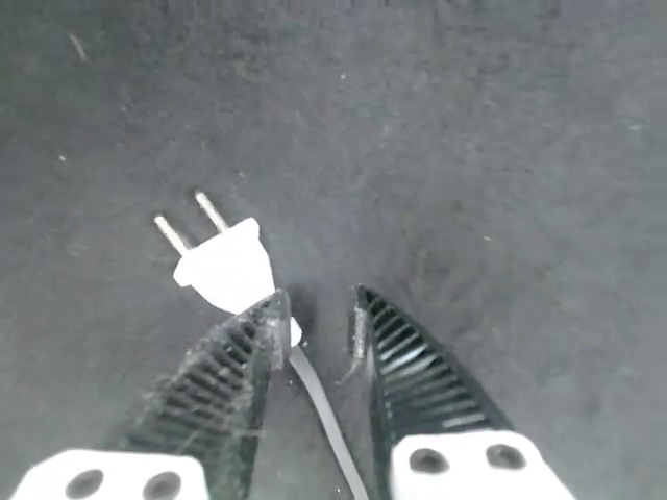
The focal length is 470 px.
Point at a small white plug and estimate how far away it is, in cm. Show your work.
Location: (227, 268)
Edge pixels: (176, 266), (258, 238)
Apparent span = √((258 - 176)² + (266 - 238)²) = 87 px
Physical span ≈ 2.5 cm
Depth = focal length × physical span / apparent span = 470 × 2.5 / 87 = 13.5 cm
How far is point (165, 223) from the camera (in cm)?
13.0
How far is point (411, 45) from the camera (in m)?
0.11
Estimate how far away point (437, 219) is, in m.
0.13
